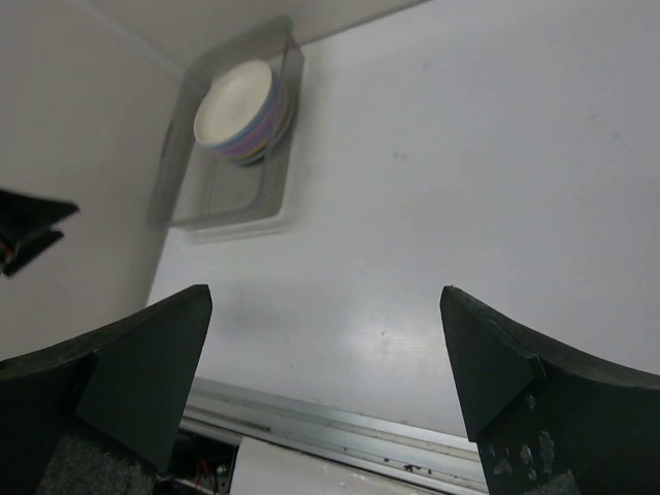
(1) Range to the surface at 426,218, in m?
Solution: Its depth is about 0.574 m.
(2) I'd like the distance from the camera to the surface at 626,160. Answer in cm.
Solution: Estimated at 46.4 cm.
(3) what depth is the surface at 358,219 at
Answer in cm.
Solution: Close to 63.5 cm.
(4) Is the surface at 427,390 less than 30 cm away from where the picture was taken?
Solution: no
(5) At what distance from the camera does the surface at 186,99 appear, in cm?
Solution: Roughly 93.2 cm.
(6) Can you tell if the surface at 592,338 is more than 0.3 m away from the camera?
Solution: yes
